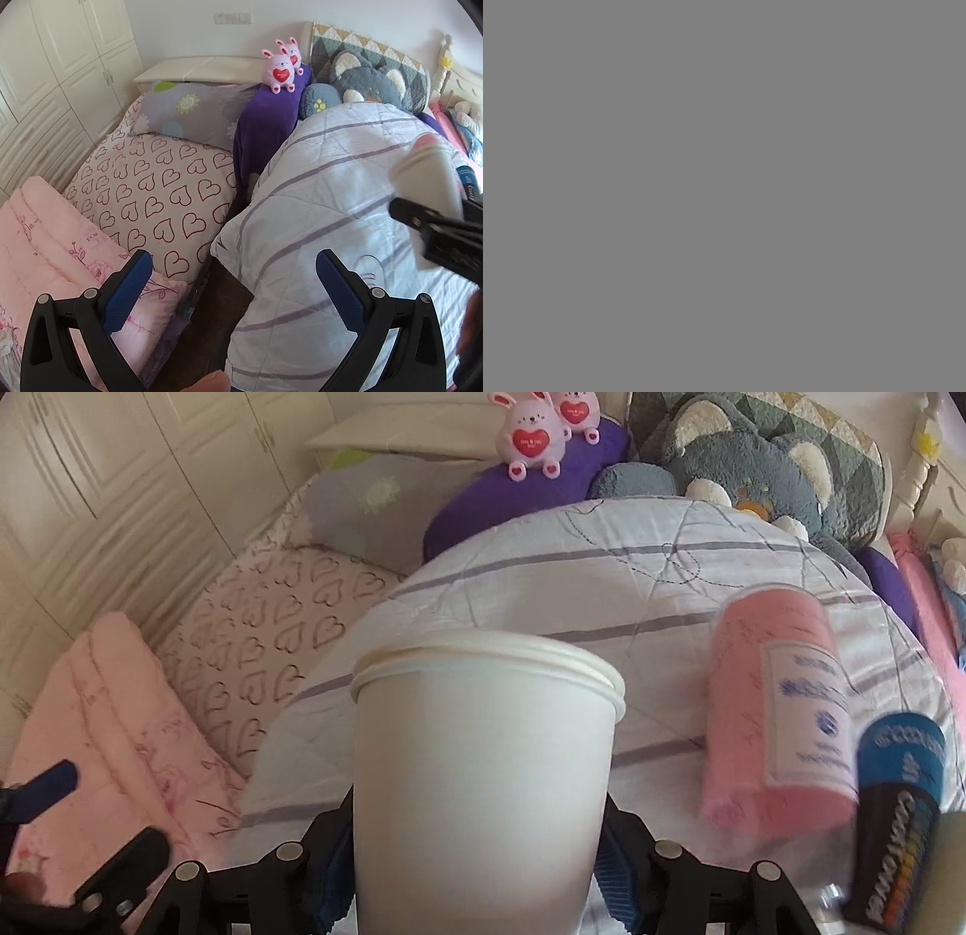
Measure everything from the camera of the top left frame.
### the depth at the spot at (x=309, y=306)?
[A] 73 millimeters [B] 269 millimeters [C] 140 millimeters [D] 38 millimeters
C

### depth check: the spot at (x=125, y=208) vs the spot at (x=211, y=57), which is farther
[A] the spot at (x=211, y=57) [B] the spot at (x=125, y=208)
A

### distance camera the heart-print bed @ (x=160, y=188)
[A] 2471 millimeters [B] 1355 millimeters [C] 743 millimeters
C

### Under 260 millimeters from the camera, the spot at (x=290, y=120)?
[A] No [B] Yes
A

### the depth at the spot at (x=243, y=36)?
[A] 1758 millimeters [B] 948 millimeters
B

